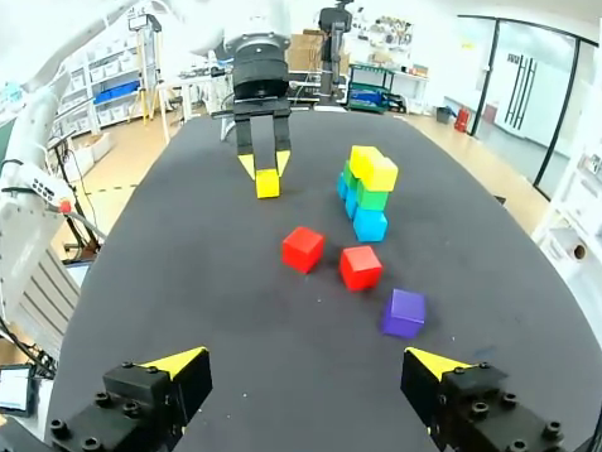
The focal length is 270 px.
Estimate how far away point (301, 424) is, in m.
0.163
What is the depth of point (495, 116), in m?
3.075
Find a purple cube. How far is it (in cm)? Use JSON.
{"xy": [404, 315], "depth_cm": 20.6}
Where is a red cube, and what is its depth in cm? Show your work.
Location: (360, 267)
Opposite edges: (355, 247), (366, 287)
Apparent size = √((366 − 355)² + (287 − 247)²) = 41 px
Actual size ≈ 4.0 cm
Depth = focal length × actual size / apparent size = 270 × 4.0 / 41 = 26.3 cm
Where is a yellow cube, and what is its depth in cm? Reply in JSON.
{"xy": [381, 178], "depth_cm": 27.2}
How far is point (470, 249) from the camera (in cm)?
31.5
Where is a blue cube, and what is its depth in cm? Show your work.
Location: (371, 224)
Opposite edges: (354, 225), (386, 225)
Apparent size = 386 − 354 = 32 px
Actual size ≈ 3.8 cm
Depth = focal length × actual size / apparent size = 270 × 3.8 / 32 = 32.1 cm
